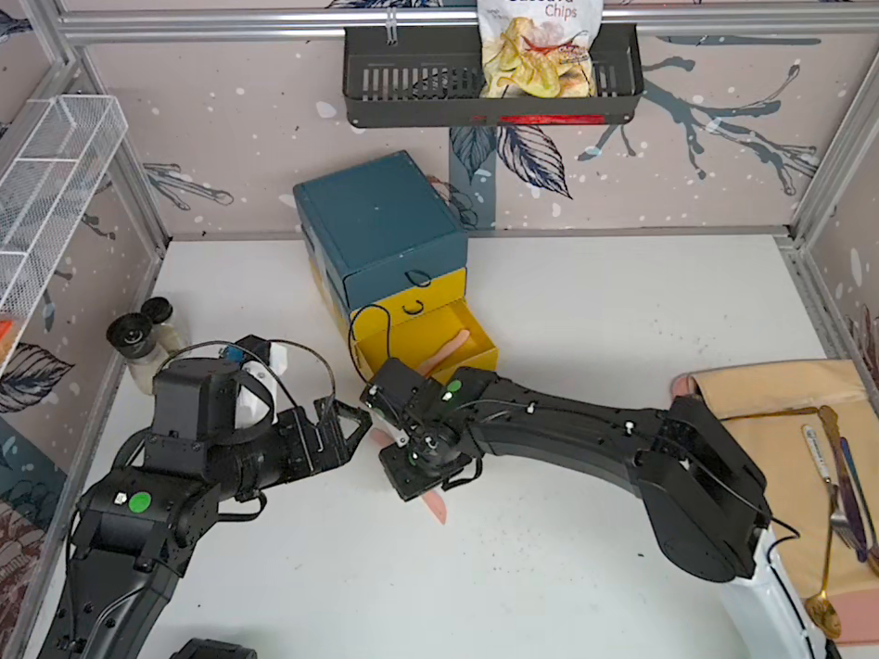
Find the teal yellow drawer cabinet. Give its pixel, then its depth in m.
(386, 247), 0.907 m
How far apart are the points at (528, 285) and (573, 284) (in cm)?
7.7
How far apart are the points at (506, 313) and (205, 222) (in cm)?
59.3
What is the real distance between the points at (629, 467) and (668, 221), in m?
0.828
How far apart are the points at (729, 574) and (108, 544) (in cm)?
46.2
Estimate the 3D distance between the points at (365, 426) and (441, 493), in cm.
27.7
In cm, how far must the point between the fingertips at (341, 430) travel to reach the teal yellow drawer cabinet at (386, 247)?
27.5
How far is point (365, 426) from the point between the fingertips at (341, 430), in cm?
5.4
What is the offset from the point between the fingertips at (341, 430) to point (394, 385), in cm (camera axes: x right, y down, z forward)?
5.8, -5.1, -1.0
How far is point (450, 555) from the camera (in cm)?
86.7
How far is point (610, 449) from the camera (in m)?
0.554
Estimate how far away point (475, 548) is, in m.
0.877
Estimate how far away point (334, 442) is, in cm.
62.9
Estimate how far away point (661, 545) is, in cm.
56.0
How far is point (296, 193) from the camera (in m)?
0.995
